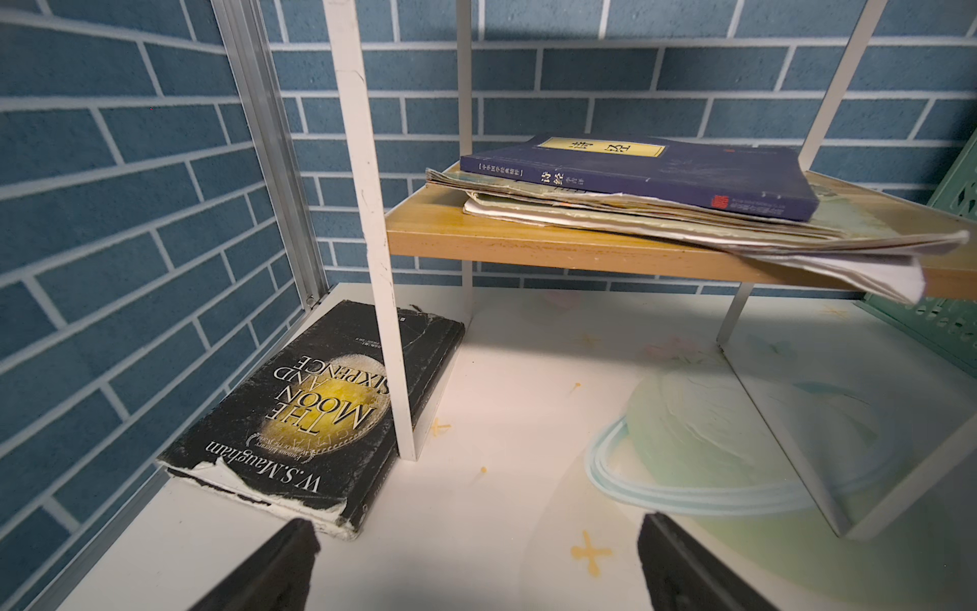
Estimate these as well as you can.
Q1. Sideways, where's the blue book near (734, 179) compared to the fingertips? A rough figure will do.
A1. right: 5in

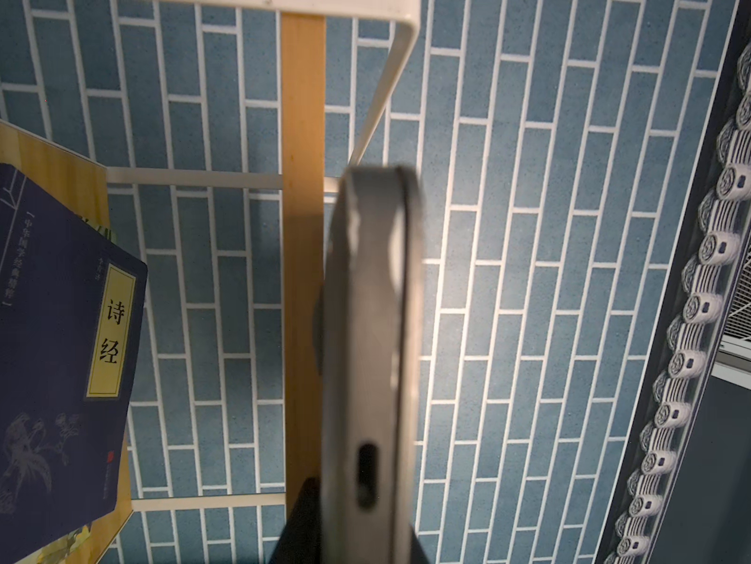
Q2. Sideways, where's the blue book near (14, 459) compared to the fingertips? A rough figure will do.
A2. left: 7in

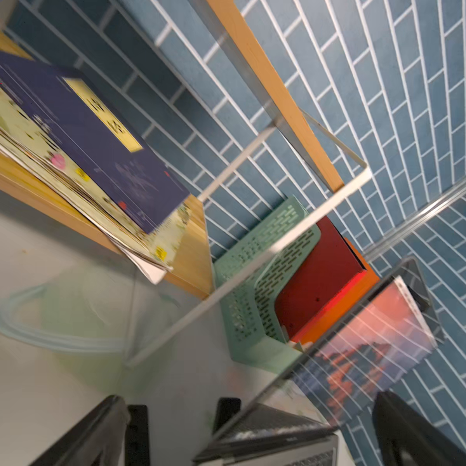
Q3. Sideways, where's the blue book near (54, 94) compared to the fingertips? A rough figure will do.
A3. left: 7in

